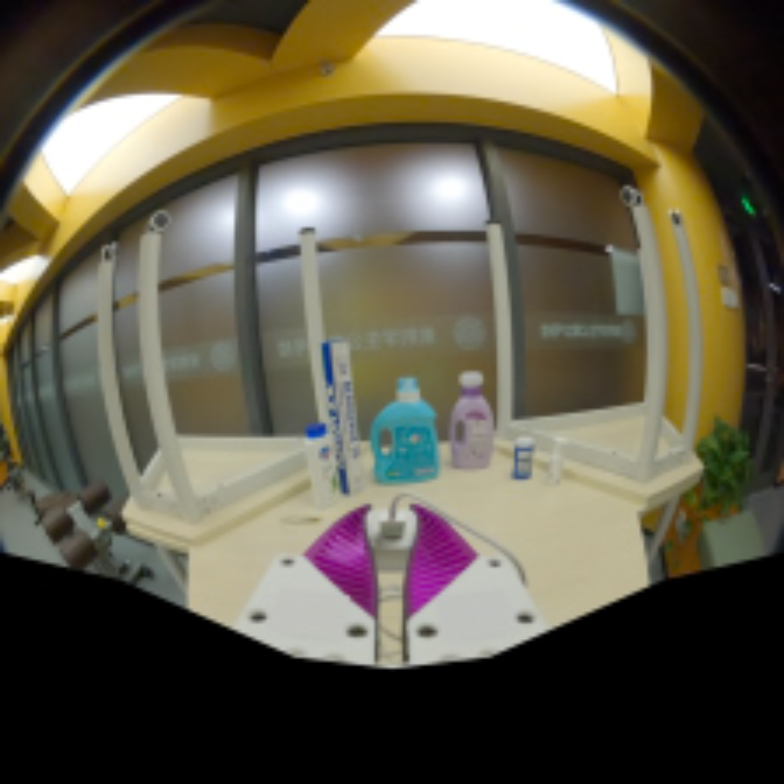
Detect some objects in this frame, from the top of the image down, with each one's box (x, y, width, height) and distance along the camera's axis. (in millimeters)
blue and white box: [322, 340, 42, 154]; 684 mm
purple detergent bottle: [452, 371, 42, 98]; 812 mm
blue detergent bottle: [371, 378, 70, 105]; 790 mm
small white bottle: [304, 424, 36, 84]; 694 mm
small white bottle: [511, 438, 25, 42]; 727 mm

